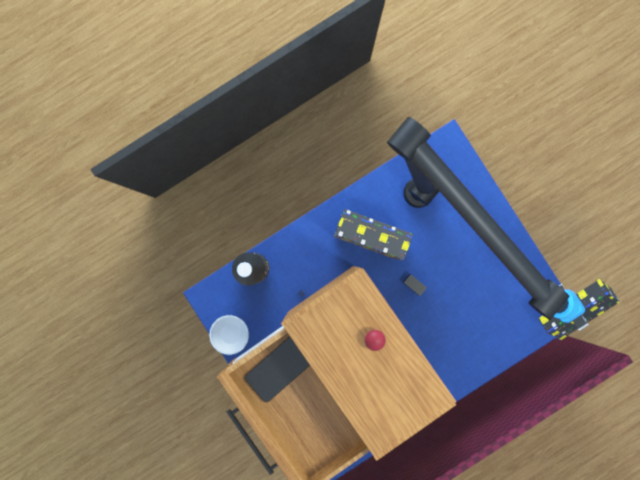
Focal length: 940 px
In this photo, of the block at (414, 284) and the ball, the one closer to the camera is the ball.
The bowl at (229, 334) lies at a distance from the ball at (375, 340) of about 0.57 meters.
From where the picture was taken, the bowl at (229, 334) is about 2.32 meters away.
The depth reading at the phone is 2.02 meters.
